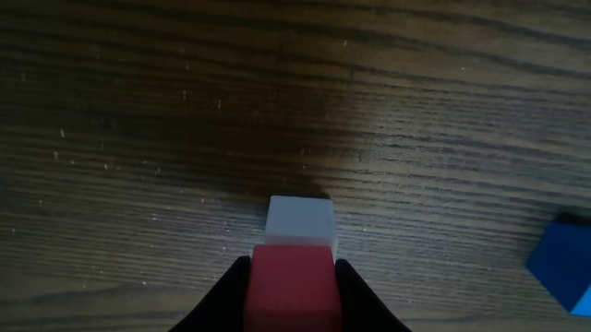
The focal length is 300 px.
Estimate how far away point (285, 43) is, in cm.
10.1
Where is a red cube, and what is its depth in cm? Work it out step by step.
Location: (292, 303)
Endpoints: (247, 288), (337, 288)
Size in the image = 337 − 247 = 90 px
Actual size ≈ 2.4 cm
Depth = focal length × actual size / size in the image = 300 × 2.4 / 90 = 8.0 cm
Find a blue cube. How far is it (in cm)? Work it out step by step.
Location: (559, 263)
Endpoints: (558, 223), (558, 301)
Size in the image = 301 − 223 = 78 px
Actual size ≈ 3.1 cm
Depth = focal length × actual size / size in the image = 300 × 3.1 / 78 = 11.9 cm
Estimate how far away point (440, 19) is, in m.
0.096
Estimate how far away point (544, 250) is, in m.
0.127
